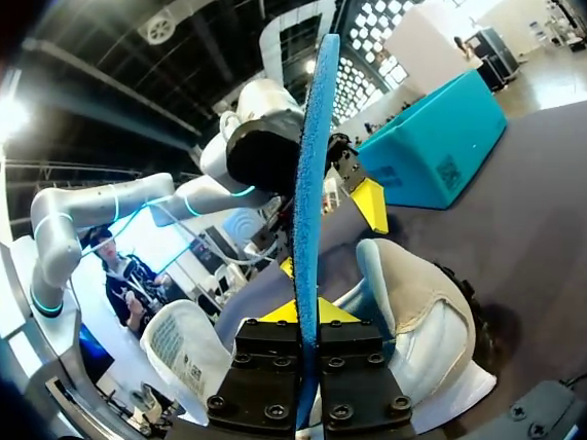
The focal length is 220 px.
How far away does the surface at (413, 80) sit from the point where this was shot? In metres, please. It's about 4.14 meters away.
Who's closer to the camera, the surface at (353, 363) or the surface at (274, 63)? That would be the surface at (353, 363).
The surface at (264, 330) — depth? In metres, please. The depth is 0.08 meters.
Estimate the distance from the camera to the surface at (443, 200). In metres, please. Roughly 0.26 meters.
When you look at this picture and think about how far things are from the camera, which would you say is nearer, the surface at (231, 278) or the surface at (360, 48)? The surface at (231, 278) is the nearer one.
